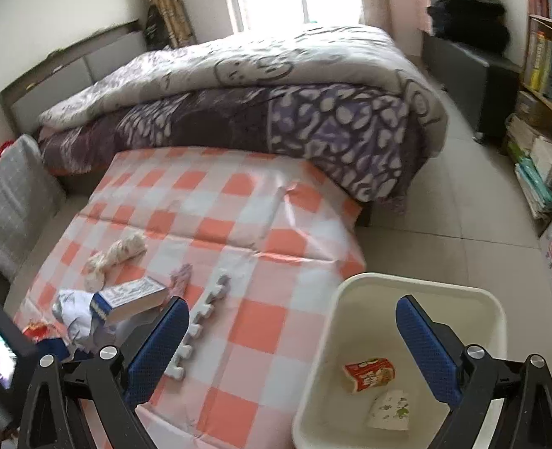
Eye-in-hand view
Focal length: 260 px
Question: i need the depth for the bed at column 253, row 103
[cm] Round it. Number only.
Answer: 50

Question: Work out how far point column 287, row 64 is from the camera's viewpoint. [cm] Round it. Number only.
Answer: 50

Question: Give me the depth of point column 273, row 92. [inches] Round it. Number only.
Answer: 19

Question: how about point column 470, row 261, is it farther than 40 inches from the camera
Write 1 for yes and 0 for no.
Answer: 0

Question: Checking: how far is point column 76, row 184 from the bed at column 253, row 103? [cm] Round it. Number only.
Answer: 121

